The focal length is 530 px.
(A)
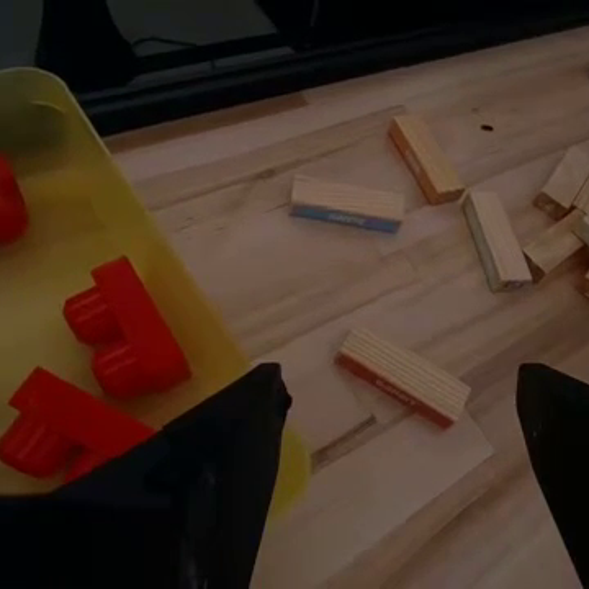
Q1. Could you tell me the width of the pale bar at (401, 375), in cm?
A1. 2.8 centimeters

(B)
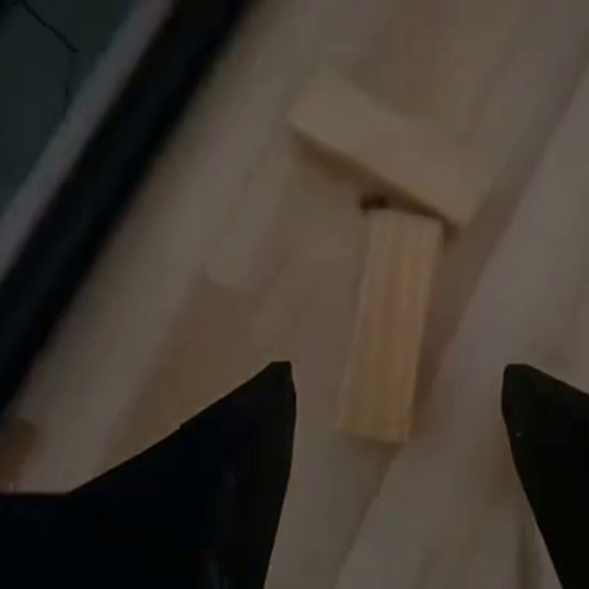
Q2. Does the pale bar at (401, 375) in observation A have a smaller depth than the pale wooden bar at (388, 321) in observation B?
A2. no

